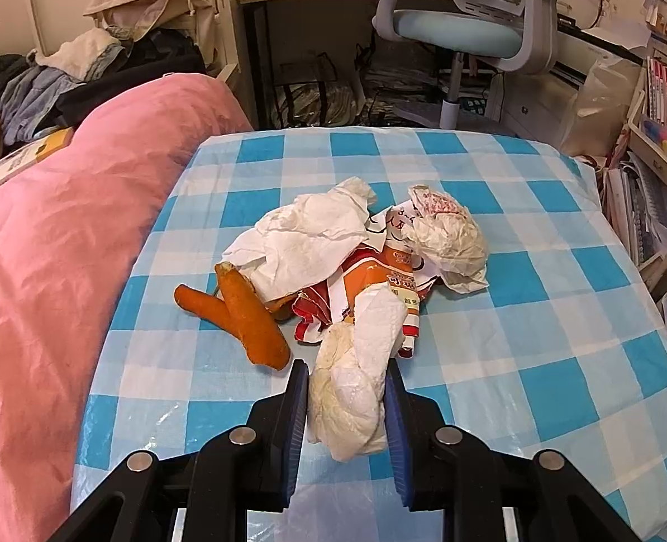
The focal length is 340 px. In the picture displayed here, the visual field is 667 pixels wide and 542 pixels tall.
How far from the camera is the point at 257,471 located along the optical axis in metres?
0.07

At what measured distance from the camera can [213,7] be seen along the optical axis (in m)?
0.66

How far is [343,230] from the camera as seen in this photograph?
10.06 inches

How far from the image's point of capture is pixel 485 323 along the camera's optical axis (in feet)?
0.78

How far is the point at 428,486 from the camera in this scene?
0.196ft

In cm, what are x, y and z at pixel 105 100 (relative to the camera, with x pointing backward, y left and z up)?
(-50.6, 45.0, 34.0)

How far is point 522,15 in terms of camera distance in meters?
0.49

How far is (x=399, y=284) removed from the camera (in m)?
0.23

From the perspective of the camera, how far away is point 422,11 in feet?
2.00

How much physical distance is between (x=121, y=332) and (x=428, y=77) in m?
1.45

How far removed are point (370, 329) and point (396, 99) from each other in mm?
1341

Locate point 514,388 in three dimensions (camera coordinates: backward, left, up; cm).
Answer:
(-20.3, -12.4, -7.9)

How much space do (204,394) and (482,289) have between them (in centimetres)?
22.4

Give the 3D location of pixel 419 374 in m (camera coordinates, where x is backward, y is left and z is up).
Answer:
(-0.216, -0.057, -0.068)

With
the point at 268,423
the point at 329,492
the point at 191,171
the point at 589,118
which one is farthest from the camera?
the point at 589,118

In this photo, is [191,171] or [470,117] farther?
[470,117]

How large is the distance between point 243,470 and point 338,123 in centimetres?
139.4

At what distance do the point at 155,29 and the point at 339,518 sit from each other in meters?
1.00

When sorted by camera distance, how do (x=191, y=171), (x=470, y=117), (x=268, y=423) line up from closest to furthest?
(x=268, y=423) < (x=191, y=171) < (x=470, y=117)

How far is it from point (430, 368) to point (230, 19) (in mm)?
959

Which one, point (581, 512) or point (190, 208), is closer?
point (581, 512)

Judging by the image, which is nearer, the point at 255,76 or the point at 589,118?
the point at 589,118

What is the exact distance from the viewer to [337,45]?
4.229 feet
